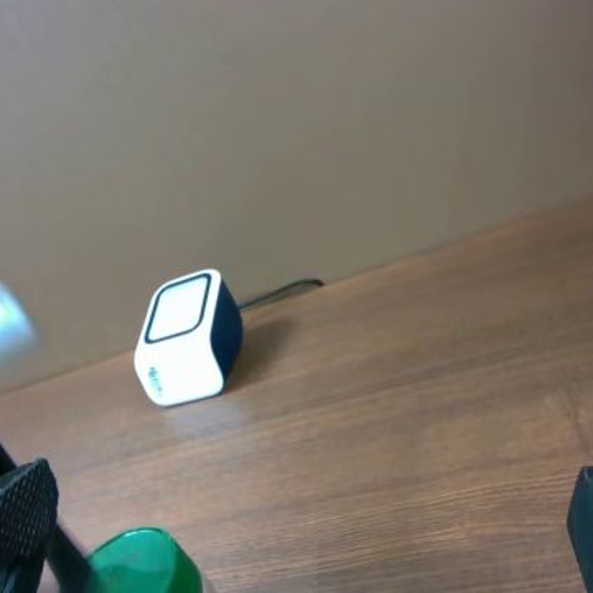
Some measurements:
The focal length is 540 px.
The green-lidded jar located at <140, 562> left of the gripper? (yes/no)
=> Yes
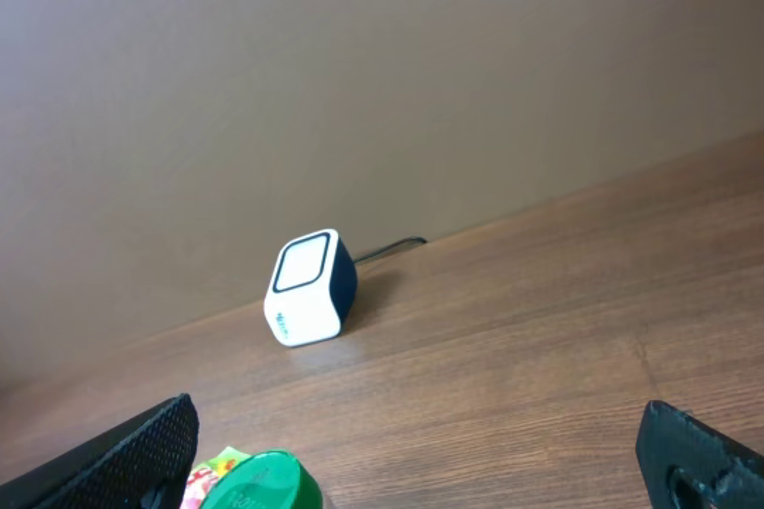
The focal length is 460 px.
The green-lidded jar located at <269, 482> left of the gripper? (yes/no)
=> Yes
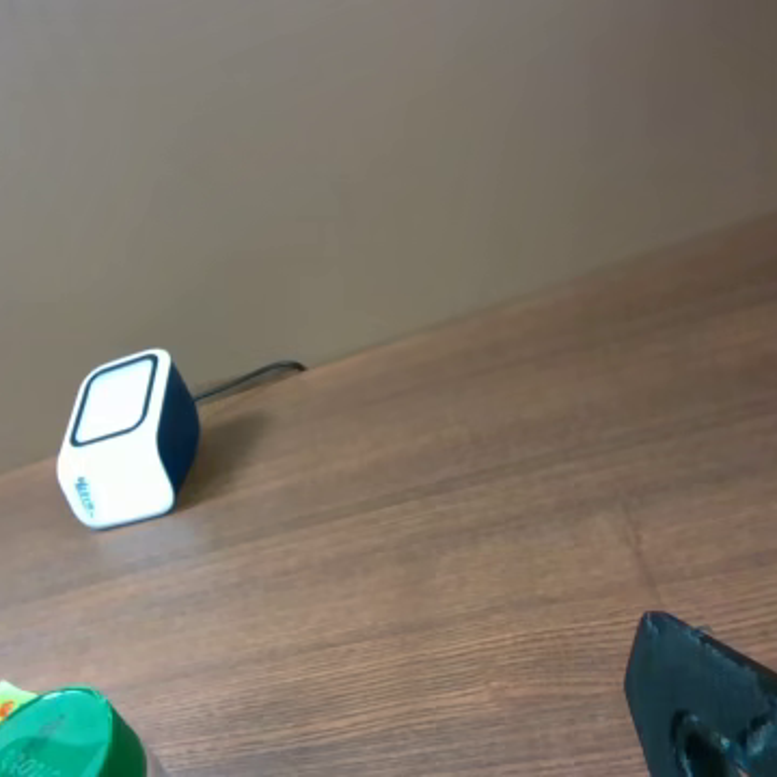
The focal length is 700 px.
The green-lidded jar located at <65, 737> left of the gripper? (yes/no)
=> Yes
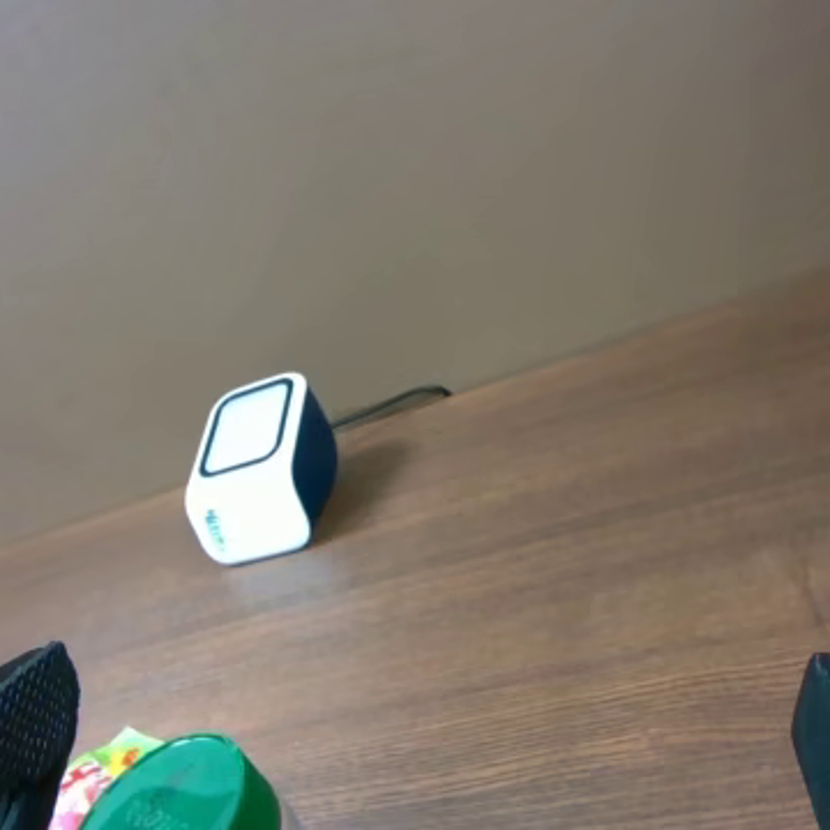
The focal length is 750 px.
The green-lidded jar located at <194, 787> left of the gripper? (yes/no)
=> Yes
